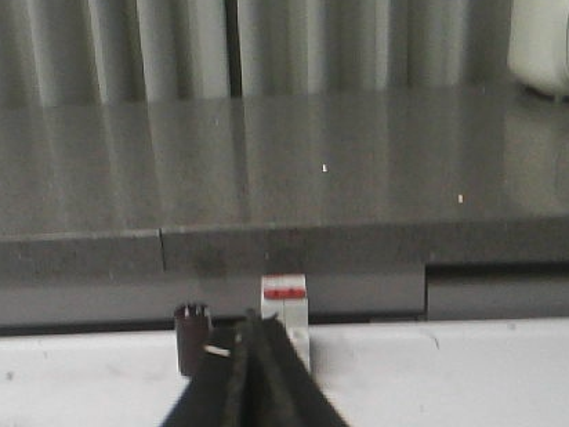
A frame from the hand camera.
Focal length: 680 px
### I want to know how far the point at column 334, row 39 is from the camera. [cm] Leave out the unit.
116.7

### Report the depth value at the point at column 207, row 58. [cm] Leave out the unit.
115.3

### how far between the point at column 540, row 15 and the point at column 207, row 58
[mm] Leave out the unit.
521

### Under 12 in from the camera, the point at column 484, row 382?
nope

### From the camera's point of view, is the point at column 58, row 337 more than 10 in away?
yep

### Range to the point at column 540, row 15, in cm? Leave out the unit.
94.1

